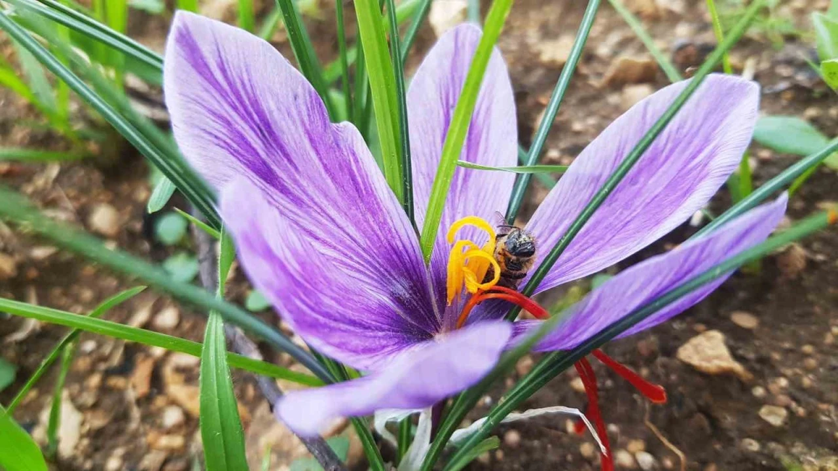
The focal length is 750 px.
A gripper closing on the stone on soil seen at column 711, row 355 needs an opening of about 0.007 m.
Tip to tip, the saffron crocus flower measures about 0.064 m.
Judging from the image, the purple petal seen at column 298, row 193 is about 0.043 m long.
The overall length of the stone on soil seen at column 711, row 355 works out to 0.012 m.
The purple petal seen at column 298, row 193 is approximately 0.017 m in width.
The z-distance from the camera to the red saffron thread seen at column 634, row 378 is 0.080 m.
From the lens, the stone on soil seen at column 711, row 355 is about 0.119 m away.
